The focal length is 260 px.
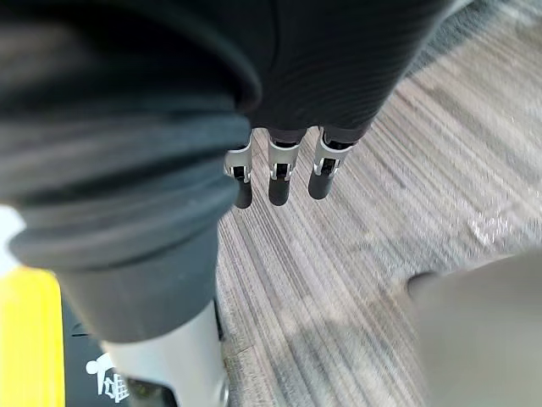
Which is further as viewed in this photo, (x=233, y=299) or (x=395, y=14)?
(x=233, y=299)

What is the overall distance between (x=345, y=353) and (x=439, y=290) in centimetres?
21.4

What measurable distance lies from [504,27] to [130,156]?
0.89m

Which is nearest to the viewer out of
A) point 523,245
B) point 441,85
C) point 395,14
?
point 395,14

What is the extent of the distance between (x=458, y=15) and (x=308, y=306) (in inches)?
31.61

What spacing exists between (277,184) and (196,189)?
0.359ft

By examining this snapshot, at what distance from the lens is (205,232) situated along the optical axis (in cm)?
6.1

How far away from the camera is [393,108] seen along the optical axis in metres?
0.62

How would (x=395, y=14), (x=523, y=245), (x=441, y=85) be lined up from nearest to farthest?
(x=395, y=14), (x=523, y=245), (x=441, y=85)

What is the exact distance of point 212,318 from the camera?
0.07 meters

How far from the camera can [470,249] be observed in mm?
478

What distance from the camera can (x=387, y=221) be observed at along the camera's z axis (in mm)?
551

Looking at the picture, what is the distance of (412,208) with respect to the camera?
1.770ft

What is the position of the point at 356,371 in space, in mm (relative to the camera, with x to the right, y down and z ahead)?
(176, 301, 489)

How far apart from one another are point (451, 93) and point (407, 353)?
0.56m

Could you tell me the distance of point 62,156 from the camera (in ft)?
0.14

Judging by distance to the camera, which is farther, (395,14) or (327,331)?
(327,331)

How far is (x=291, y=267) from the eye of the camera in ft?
1.98

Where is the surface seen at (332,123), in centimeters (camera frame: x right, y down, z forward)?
(2.2, -2.9, 8.3)

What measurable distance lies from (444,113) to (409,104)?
0.252 ft

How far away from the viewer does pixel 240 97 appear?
6.0 centimetres

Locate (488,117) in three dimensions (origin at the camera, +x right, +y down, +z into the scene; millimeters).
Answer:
(474, -204, 535)
